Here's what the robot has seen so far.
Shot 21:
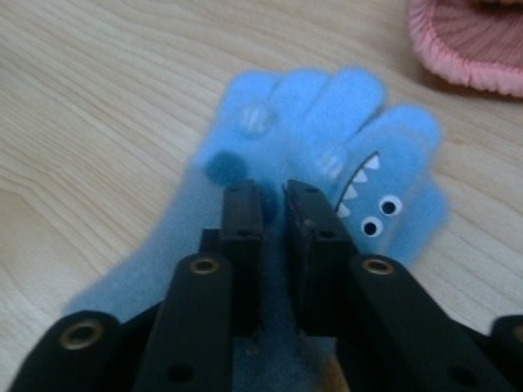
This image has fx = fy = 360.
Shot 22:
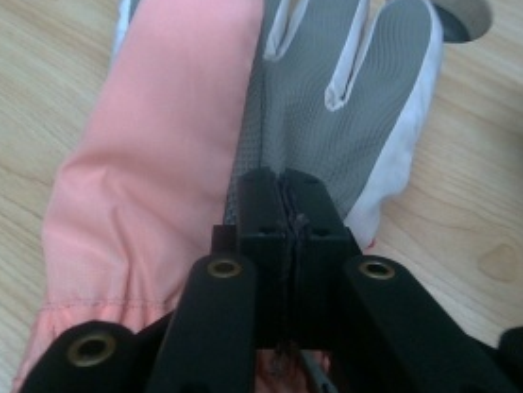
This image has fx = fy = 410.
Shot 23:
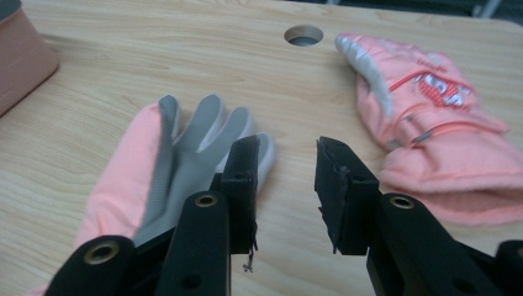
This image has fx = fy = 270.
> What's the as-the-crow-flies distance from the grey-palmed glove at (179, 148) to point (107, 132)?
About 4.4 inches, straight-line.
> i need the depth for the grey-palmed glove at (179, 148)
I'd estimate 8.1 inches.
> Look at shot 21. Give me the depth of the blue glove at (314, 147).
The blue glove at (314, 147) sits about 4.0 inches away.
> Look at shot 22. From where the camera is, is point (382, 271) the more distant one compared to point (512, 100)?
no
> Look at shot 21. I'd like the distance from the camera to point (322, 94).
Roughly 4.6 inches from the viewpoint.
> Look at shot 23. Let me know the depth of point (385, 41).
9.6 inches from the camera.
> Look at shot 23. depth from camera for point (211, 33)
Roughly 14.3 inches from the viewpoint.
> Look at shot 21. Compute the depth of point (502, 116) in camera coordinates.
It's 5.7 inches away.
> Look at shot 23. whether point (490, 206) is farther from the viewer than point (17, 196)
no
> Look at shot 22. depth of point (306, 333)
It's 3.2 inches away.
